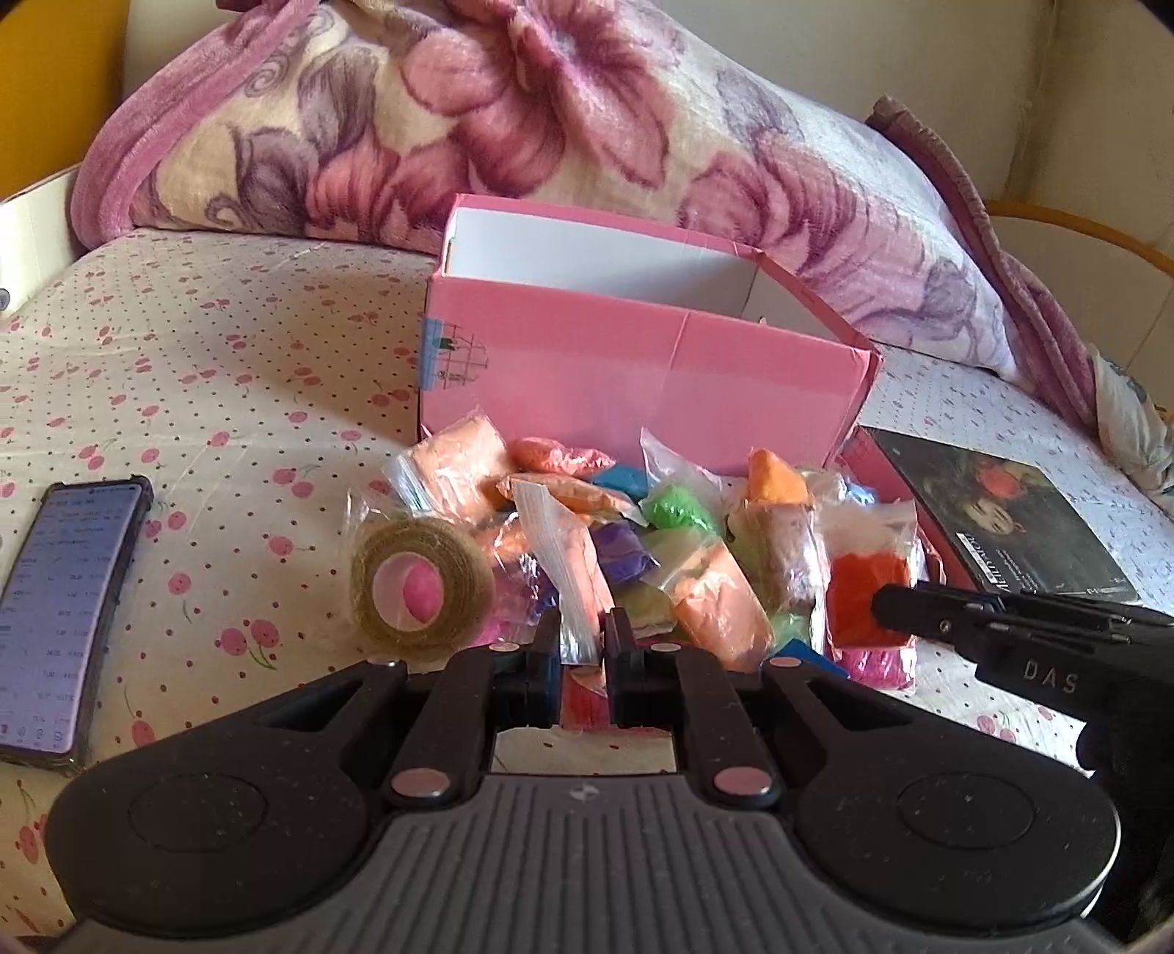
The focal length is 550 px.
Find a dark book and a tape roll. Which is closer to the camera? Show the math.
Dark book: pixel (1004, 518), depth: about 33.0 cm
Tape roll: pixel (462, 568), depth: about 18.3 cm
Comparison: 18.3 < 33.0
Closer: tape roll
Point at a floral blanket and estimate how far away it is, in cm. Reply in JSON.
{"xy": [340, 117], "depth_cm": 48.1}
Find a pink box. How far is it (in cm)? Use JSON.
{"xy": [580, 326], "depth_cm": 26.4}
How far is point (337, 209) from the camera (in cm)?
51.5
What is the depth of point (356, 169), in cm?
49.9
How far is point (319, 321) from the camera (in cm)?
39.9
